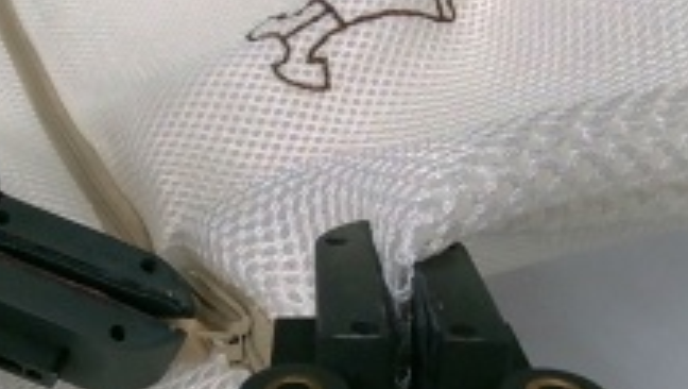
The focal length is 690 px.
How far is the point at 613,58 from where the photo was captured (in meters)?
0.217

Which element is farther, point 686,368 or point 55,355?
point 686,368

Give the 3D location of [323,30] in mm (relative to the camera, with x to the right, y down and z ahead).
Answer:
(-8, -58, 253)

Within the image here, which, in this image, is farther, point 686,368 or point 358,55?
point 358,55

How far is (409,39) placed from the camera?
249 mm

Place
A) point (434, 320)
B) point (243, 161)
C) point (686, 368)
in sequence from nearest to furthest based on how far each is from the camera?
point (434, 320) < point (686, 368) < point (243, 161)

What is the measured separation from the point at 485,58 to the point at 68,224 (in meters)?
0.158

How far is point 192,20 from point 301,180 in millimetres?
160

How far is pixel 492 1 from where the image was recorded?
25.5 cm

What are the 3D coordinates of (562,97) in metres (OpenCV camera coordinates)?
(0.067, -0.029, 0.219)

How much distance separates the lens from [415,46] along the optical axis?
24.9cm

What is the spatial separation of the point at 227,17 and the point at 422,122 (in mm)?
96

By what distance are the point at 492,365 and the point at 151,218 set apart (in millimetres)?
171

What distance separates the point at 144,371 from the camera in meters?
0.121

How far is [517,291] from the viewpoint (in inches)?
7.79

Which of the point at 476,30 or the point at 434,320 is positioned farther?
the point at 476,30

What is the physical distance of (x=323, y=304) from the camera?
8.5 centimetres

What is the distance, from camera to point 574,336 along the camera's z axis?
0.620ft

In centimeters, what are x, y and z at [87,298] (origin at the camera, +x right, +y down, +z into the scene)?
(-4.7, 1.9, 12.3)

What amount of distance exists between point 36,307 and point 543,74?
6.75 inches

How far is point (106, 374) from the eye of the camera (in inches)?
4.83

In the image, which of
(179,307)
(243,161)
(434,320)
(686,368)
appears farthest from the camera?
(243,161)
